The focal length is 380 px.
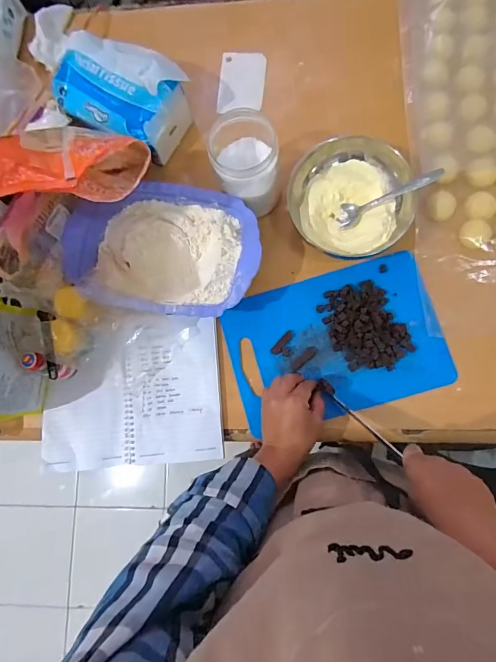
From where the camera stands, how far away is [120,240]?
0.57m

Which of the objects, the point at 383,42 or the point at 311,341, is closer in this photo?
the point at 311,341

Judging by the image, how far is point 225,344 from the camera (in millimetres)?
566

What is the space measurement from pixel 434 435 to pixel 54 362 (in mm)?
522

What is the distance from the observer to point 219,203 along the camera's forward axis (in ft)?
1.76

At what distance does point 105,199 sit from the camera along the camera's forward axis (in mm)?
448

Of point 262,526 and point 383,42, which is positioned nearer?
point 262,526

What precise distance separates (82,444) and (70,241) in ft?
0.94

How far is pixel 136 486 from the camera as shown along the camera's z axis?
1.42 m

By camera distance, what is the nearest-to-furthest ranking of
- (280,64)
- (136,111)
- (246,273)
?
1. (246,273)
2. (136,111)
3. (280,64)

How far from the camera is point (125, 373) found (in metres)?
0.57

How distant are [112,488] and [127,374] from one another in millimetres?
1001

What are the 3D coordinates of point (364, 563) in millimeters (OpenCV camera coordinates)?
(69, 137, 222)

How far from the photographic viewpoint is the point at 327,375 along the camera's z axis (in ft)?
1.79

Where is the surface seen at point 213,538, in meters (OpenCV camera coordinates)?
(-0.031, 0.187, 0.344)

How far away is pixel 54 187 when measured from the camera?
414mm

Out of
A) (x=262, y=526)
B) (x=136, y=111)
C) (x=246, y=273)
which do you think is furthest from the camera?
(x=136, y=111)

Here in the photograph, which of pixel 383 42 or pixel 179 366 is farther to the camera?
pixel 383 42

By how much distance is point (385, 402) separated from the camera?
52.9cm

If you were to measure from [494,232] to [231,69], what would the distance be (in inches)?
19.38

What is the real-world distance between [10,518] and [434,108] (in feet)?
5.80

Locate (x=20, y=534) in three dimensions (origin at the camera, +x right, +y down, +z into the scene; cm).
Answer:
(-85.5, 77.0, 147.4)

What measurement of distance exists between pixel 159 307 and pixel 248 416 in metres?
0.20
